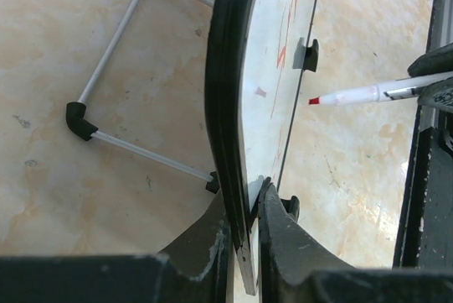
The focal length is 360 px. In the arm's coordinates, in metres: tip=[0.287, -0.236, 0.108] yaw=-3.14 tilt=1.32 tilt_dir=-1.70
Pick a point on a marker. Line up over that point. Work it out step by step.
Marker: at (403, 88)
Spot straight below the gripper: (172, 234)
Gap right in the image ≈ 0.070 m
Gap up in the image ≈ 0.055 m
Image right, in the arm's axes = (cos(yaw), sin(yaw)) = (cos(-3.14), sin(-3.14)) = (-1.000, -0.002)
Image up, in the arm's axes = (-sin(yaw), cos(yaw)) = (0.002, -1.000)
Move = gap right · image right + gap up · image up = 0.070 · (-1.000, -0.002) + 0.055 · (0.002, -1.000) = (-0.070, -0.055) m
New position = tip + move = (0.287, -0.236) + (-0.070, -0.055) = (0.217, -0.291) m
Length of the move = √((-0.070)² + (-0.055)²) = 0.089 m
Lined up already (within 0.02 m)? 0.089 ≥ 0.02, so no
